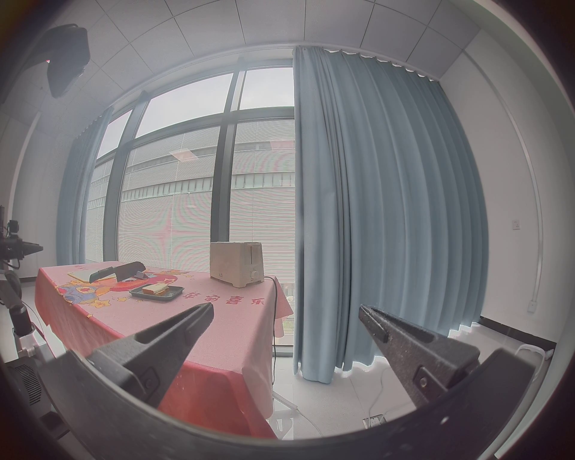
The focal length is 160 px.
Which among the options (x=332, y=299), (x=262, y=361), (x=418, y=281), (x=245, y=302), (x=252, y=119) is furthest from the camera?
(x=252, y=119)

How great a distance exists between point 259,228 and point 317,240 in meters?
0.456

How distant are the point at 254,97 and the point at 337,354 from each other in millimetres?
2195

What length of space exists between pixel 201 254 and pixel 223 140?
907 millimetres

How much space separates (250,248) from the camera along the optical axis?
56.1 centimetres

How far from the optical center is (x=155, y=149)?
121.5 centimetres

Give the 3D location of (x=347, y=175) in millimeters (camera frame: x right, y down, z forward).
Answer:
(366, -343, 904)

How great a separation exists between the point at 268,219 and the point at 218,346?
94.0cm

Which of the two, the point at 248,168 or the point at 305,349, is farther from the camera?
the point at 248,168

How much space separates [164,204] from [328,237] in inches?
54.57

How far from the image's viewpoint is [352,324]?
0.840 meters

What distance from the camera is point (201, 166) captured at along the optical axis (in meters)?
1.172

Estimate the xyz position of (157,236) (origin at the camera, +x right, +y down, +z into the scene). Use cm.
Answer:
(-117.6, 5.4, 116.2)

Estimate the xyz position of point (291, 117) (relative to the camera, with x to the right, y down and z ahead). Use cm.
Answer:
(2.5, -93.5, 113.1)

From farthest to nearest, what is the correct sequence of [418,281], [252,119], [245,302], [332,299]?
1. [252,119]
2. [418,281]
3. [332,299]
4. [245,302]

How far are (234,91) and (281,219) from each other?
1.263m

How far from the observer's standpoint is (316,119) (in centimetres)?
85.0

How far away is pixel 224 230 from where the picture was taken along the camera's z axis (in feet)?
3.554

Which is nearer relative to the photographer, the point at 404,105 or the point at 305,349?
the point at 305,349

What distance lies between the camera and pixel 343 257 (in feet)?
2.847

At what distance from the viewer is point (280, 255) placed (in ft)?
3.572

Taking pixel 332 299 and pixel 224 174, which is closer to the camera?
pixel 332 299

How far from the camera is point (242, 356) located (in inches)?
7.38
